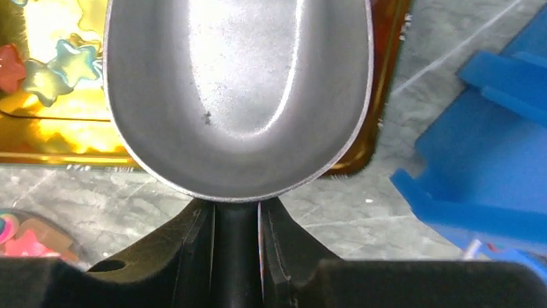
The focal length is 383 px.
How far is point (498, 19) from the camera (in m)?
0.181
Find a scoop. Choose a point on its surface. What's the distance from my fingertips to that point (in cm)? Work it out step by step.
Where the fingertips would meet: pixel (238, 195), depth: about 14.9 cm
Scoop: pixel (238, 61), depth: about 14.7 cm
Ahead = object depth - fingertip depth = 14.7 - 14.9 = -0.2 cm
Right of the fingertips: about 0.0 cm
Down from the fingertips: about -5.2 cm
Total distance = sqrt(ahead^2 + right^2 + down^2) = sqrt((-0.2)^2 + 0.0^2 + (-5.2)^2) = 5.2 cm
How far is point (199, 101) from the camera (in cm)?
14.4
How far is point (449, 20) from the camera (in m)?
0.180
